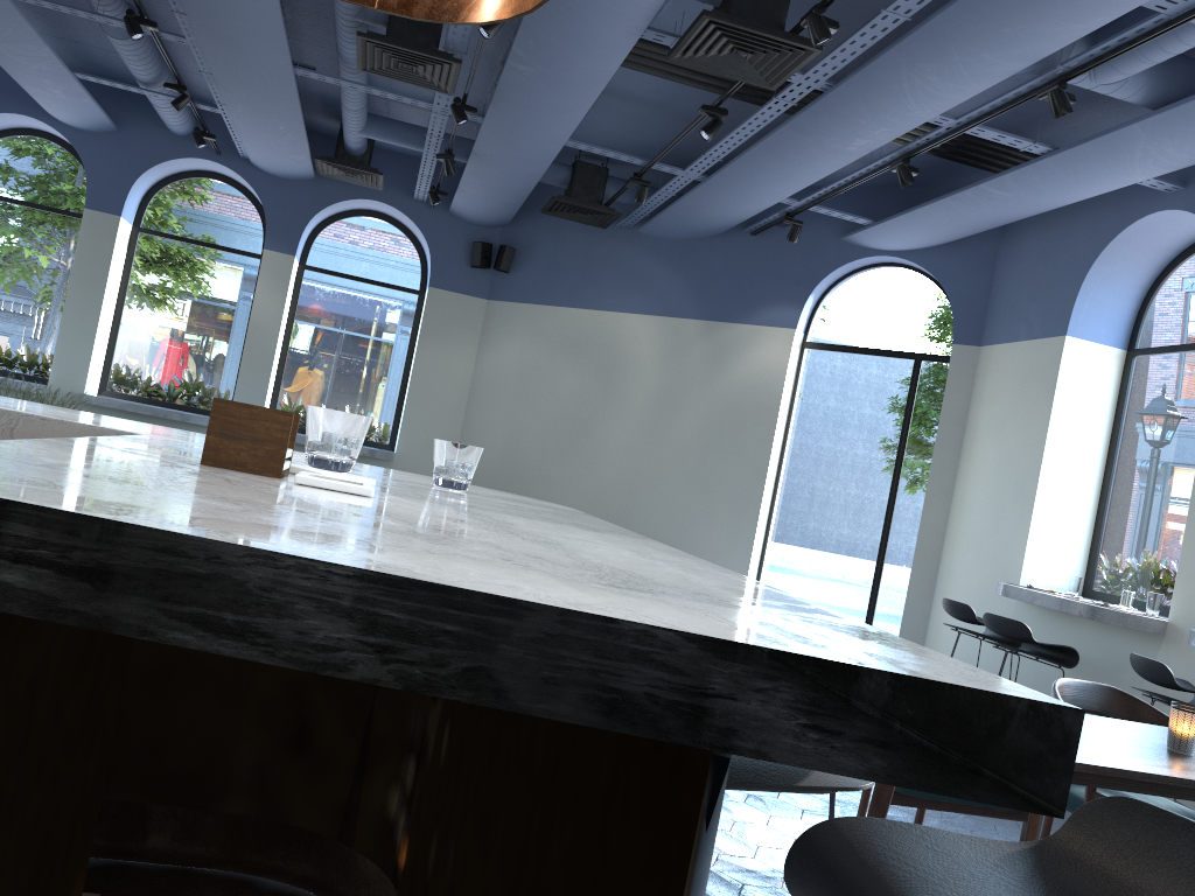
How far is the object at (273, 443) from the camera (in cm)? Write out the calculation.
Edge pixels: (205, 432), (360, 449)
Actual size ≈ 24.8 cm
Apparent size = √((360 − 205)² + (449 − 432)²) = 156 px
Focal length ≈ 1030 px
Depth = focal length × actual size / apparent size = 1030 × 24.8 / 156 = 163.7 cm
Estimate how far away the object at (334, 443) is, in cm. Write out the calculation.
Edge pixels: (338, 409), (338, 471)
Actual size ≈ 10.4 cm
Apparent size = 471 − 409 = 62 px
Depth = focal length × actual size / apparent size = 1030 × 10.4 / 62 = 172.8 cm
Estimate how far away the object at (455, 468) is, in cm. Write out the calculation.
Edge pixels: (433, 442), (482, 451)
Actual size ≈ 10.9 cm
Apparent size = √((482 − 433)² + (451 − 442)²) = 50 px
Depth = focal length × actual size / apparent size = 1030 × 10.9 / 50 = 224.5 cm
